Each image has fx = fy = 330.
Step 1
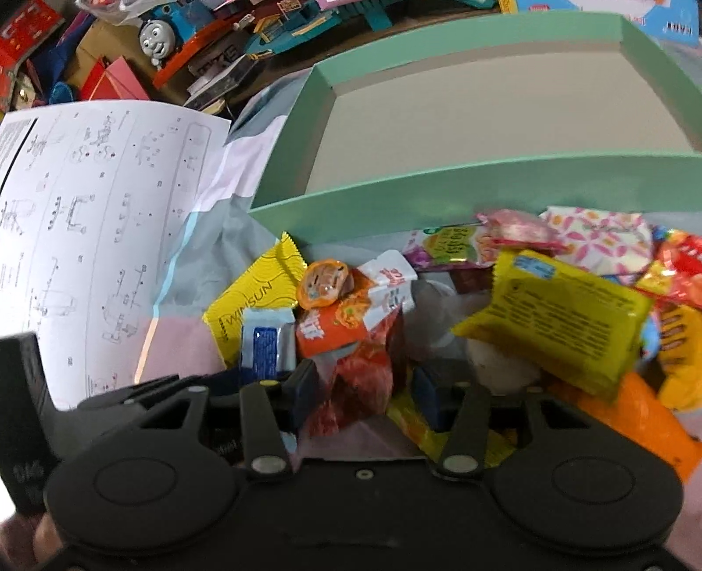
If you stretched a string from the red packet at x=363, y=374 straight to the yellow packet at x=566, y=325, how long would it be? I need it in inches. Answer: 3.6
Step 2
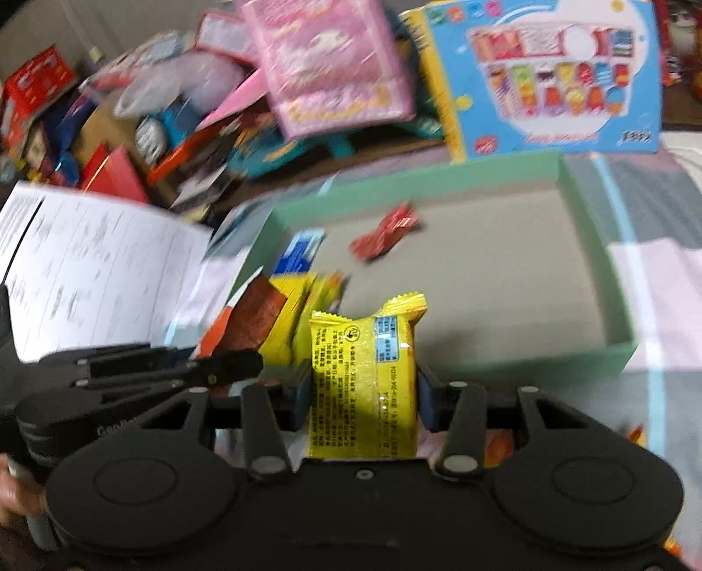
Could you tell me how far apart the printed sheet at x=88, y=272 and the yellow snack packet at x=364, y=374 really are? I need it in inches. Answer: 22.6
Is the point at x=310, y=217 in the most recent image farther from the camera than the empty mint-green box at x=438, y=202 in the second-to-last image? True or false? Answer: True
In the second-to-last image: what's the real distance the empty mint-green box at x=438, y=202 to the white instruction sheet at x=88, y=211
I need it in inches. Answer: 18.3
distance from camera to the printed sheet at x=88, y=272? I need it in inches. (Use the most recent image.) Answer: 16.7
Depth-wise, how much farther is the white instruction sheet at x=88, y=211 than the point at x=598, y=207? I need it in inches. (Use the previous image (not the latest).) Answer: 6.4
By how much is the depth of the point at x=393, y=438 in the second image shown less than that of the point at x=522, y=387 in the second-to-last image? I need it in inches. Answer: 1.3
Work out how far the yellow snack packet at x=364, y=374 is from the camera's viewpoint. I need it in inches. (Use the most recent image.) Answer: 5.0
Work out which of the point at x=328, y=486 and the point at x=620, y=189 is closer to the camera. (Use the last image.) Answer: point at x=328, y=486
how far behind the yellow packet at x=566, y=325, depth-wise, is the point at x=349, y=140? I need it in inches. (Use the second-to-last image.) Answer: 7.6
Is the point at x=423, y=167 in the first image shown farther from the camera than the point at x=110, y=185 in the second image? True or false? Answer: False
